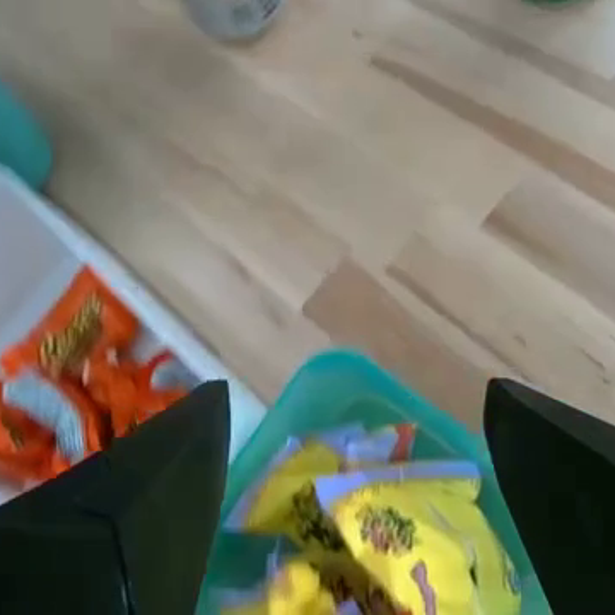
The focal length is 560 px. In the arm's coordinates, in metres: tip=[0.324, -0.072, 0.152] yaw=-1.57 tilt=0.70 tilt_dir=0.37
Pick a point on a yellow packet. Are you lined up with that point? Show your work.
Yellow packet: at (402, 511)
Spot straight below the gripper: (436, 442)
Gap right in the image: about -0.010 m
Gap up in the image: about -0.027 m
Image right, in the arm's axes = (cos(yaw), sin(yaw)) = (cos(-1.57), sin(-1.57)) = (0.001, -1.000)
Image up, in the arm's axes = (-sin(yaw), cos(yaw)) = (1.000, 0.001)
Move = gap right * image right + gap up * image up = -0.010 * (0.001, -1.000) + (-0.027) * (1.000, 0.001) = (-0.027, 0.010) m
Target = tip + move = (0.324, -0.072) + (-0.027, 0.010) = (0.297, -0.062) m
Length of the move = sqrt((-0.027)^2 + 0.010^2) = 0.029 m
Lined up (within 0.02 m)? 0.029 >= 0.02, so no
